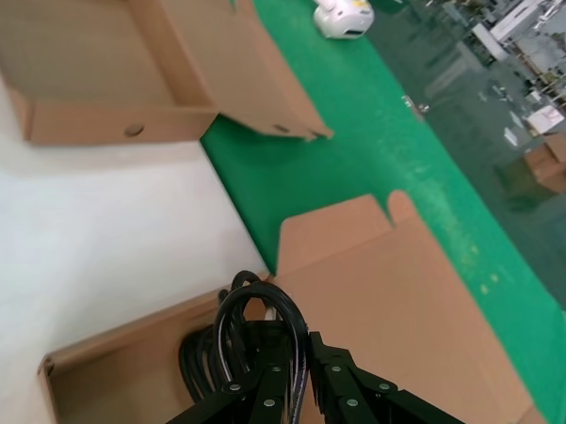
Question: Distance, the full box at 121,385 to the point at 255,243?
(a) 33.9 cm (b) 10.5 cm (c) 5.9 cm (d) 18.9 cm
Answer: d

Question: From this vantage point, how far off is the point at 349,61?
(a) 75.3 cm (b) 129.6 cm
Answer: a

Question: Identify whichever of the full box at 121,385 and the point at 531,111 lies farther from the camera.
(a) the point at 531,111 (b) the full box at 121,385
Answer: a

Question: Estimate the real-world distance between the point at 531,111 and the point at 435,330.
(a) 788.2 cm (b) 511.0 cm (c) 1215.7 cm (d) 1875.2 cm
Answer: b

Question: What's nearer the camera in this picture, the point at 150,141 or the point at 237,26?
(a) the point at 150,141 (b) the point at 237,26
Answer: a

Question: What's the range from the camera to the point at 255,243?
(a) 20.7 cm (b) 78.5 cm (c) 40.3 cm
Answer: c

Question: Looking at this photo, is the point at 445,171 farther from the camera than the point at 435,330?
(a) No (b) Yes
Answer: b

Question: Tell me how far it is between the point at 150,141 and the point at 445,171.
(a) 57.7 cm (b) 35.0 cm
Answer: a

